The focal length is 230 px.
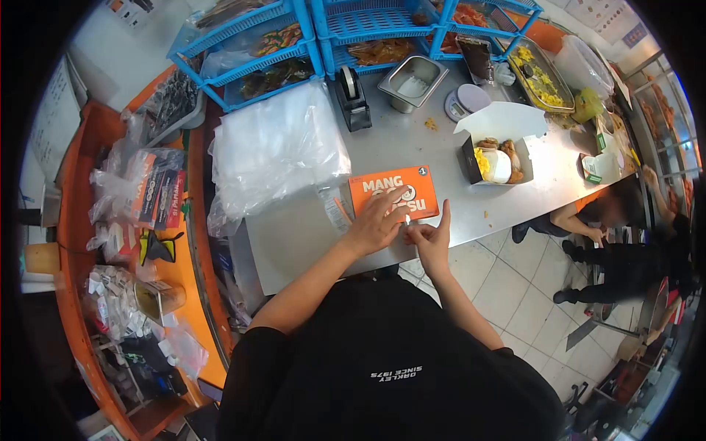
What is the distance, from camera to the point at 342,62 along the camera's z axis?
55.5 cm

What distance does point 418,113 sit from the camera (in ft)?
1.799

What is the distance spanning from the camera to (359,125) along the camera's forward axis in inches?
20.32

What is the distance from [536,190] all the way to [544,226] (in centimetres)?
71.5

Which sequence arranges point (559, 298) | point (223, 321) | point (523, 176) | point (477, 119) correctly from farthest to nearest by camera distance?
point (559, 298) → point (223, 321) → point (523, 176) → point (477, 119)

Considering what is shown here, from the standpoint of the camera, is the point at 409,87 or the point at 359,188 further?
the point at 409,87

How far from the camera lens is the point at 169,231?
1.740 ft

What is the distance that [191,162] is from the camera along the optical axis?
54.5cm

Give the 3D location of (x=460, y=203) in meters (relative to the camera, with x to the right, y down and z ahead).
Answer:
(0.249, -0.069, 0.550)

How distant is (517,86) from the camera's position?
541mm

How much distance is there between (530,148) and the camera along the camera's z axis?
53.0 cm

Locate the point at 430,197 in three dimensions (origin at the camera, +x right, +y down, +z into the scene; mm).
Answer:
(137, -67, 456)

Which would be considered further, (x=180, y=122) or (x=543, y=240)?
(x=543, y=240)

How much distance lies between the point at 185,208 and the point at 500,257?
171.4 cm

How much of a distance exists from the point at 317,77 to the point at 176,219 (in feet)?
1.871

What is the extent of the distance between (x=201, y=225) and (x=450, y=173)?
744 mm

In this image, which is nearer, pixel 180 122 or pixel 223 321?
pixel 180 122

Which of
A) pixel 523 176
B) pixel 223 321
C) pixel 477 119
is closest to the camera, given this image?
pixel 477 119

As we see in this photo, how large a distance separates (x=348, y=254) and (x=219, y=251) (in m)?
0.911

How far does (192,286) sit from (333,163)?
55.6 cm

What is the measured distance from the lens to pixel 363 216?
16.59 inches

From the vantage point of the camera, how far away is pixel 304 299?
35.7 cm

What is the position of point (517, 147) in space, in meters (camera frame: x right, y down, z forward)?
(0.435, -0.233, 0.505)
